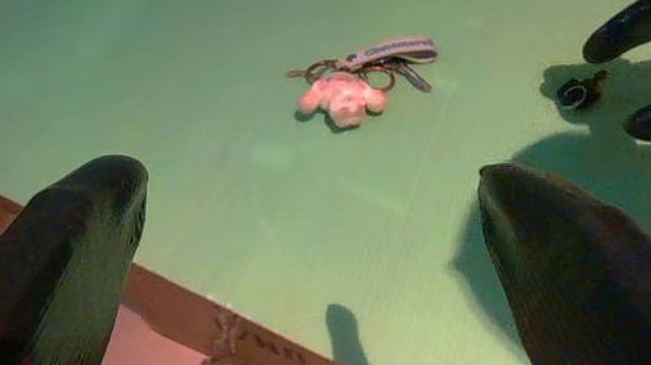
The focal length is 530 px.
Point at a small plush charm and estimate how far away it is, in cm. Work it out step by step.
Location: (344, 94)
Edge pixels: (311, 87), (375, 112)
Apparent size = √((375 − 311)² + (112 − 87)²) = 69 px
Real size ≈ 4.3 cm
Distance from the camera = focal length × real size / apparent size = 530 × 4.3 / 69 = 33.0 cm
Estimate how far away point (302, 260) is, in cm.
27.3
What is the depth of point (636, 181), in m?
0.278
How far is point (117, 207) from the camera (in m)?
0.084
